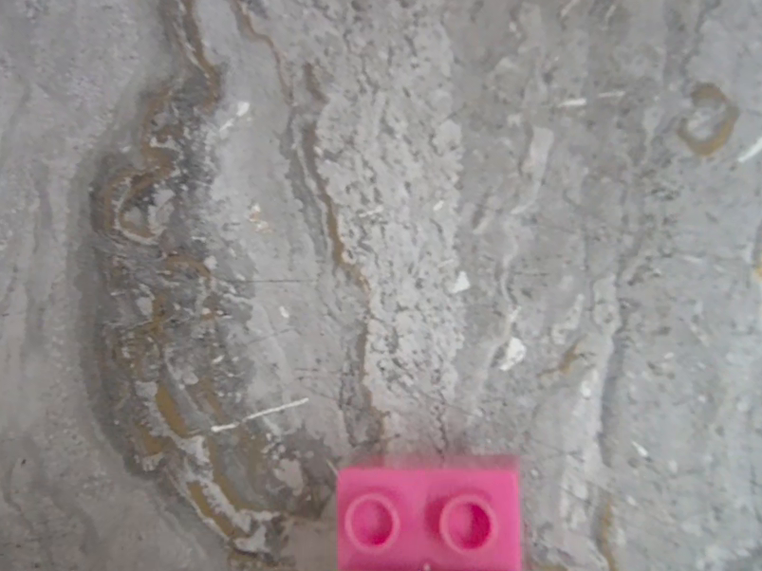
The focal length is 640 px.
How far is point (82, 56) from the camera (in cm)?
17.0
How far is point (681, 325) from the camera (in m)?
0.14
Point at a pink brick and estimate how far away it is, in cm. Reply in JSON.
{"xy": [436, 522], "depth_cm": 10.3}
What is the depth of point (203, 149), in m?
0.16
